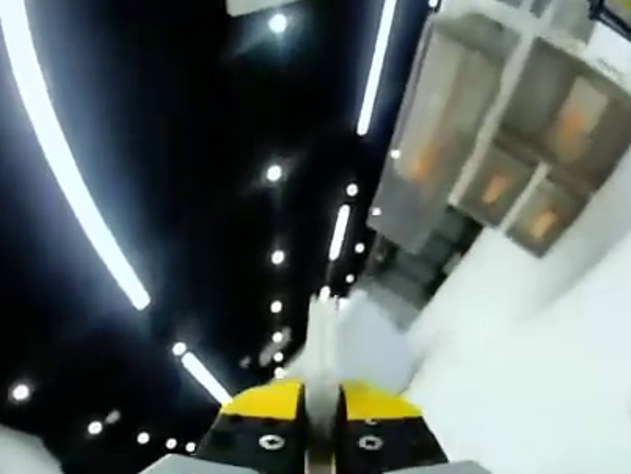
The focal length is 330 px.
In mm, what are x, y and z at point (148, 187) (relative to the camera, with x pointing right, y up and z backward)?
(-1376, 397, -2470)

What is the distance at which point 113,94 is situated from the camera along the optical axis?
178.6 centimetres

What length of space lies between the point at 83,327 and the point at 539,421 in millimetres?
3495

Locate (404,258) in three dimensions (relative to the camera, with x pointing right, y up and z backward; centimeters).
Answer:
(173.2, -42.2, -634.9)

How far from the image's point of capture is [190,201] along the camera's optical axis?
292.1 centimetres

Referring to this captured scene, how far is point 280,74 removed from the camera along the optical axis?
2767 millimetres

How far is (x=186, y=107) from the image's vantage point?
2295 millimetres

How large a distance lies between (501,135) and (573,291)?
16.9 cm

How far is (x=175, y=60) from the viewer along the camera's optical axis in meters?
1.965

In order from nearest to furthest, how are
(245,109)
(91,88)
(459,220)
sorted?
(91,88)
(245,109)
(459,220)

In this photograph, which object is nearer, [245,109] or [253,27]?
[253,27]

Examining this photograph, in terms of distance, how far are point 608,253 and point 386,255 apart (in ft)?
21.221

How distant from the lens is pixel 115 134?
1976 millimetres

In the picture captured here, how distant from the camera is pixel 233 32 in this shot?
7.005 ft

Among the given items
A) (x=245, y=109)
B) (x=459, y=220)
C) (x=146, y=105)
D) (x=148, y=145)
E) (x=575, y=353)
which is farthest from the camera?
(x=459, y=220)

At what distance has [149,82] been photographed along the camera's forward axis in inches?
76.22

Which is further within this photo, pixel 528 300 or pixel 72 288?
pixel 72 288

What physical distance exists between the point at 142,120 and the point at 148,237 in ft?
3.665

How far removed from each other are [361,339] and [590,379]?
0.671 meters

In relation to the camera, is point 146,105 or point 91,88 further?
point 146,105

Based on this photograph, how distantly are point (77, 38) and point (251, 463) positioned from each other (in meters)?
2.292

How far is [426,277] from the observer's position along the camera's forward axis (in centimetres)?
615.9

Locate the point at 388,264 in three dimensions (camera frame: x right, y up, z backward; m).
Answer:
(1.467, -0.560, -6.584)
